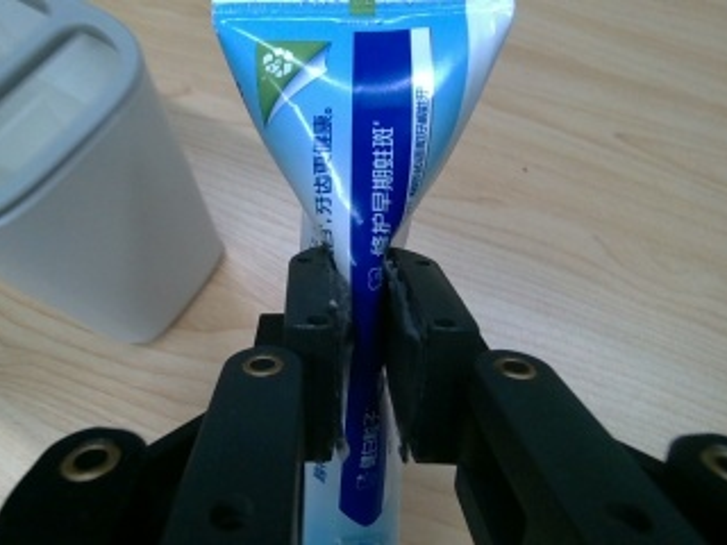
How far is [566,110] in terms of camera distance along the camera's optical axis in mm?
264

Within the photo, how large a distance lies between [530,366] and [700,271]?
199 millimetres

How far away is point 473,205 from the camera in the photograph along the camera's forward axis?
0.787 ft

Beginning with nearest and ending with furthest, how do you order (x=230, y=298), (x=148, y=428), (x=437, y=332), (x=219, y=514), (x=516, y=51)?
(x=219, y=514)
(x=437, y=332)
(x=148, y=428)
(x=230, y=298)
(x=516, y=51)

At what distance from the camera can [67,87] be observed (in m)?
0.14

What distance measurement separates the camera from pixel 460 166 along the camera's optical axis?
24.8 centimetres

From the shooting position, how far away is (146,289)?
0.583 ft

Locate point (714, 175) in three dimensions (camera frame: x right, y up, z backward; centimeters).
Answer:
(16.6, 4.6, -24.9)

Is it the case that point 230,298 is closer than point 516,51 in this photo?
Yes

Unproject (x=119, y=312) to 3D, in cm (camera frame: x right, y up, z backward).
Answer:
(-9.0, -1.5, -17.5)

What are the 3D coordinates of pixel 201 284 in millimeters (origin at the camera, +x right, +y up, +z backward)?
(-72, -6, -214)

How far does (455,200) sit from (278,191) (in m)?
0.09

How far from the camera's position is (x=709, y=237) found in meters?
0.23

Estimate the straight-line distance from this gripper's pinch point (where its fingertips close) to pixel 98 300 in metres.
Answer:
0.10

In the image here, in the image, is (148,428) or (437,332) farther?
(148,428)

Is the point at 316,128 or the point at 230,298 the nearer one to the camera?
the point at 316,128

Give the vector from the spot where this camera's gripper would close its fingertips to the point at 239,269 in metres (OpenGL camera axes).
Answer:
(-0.056, 0.008, -0.111)

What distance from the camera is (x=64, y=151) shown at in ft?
0.37

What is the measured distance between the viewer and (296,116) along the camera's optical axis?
8.1cm

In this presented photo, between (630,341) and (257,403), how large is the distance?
7.75 inches

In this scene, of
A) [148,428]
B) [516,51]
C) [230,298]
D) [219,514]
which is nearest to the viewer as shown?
[219,514]

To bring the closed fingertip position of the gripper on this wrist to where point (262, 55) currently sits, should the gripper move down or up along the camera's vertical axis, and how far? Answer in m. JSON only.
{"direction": "up", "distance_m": 0.042}

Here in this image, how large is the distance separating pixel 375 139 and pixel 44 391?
196 mm

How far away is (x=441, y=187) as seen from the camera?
24.4 centimetres

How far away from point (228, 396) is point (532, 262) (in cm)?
19.1

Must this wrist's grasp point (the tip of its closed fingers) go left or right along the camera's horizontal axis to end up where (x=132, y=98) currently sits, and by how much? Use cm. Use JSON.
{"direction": "left", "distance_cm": 5.9}
